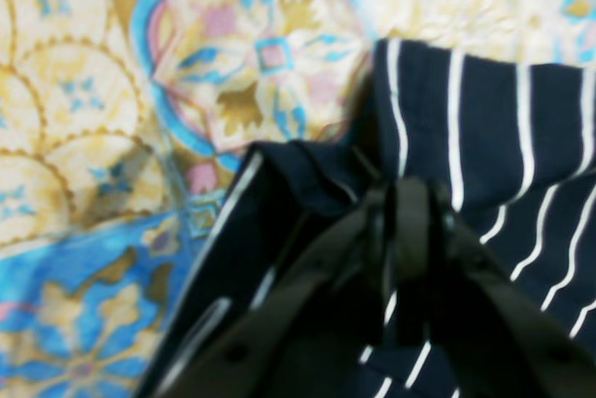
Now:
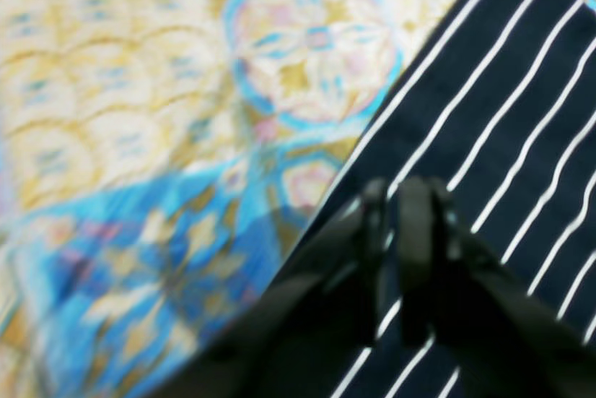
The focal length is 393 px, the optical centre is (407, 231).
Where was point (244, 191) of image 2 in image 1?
[177, 252]
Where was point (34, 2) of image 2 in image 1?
out of view
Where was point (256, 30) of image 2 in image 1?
[185, 43]
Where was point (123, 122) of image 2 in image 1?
[2, 172]
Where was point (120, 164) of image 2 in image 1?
[3, 227]
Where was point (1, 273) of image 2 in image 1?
out of view
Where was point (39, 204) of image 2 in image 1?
out of view
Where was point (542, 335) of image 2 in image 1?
on the gripper
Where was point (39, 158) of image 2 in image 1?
out of view
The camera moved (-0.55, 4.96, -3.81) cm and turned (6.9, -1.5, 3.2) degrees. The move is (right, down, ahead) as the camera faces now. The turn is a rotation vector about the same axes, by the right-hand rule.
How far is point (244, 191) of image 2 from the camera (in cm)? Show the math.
In image 1: (177, 252)
Lens distortion: small
With the camera's turn undone = (177, 252) rotated by (-6.9, 1.5, -3.2) degrees = (190, 312)
Disparity in y = 312 - 191 = 121 px
Pixels from centre = 312 - 231 = 81 px
Depth = (focal length · move down - pixels from centre · move ahead) / disparity = (393 · 4.96 - 81 · (-3.81)) / 121 = (1949.28 - (-308.61)) / 121 = 2257.89 / 121 = 18.7 cm
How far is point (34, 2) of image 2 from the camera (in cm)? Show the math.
In image 1: out of view, so can't triangulate
Depth by eye ≈ 15.6 cm
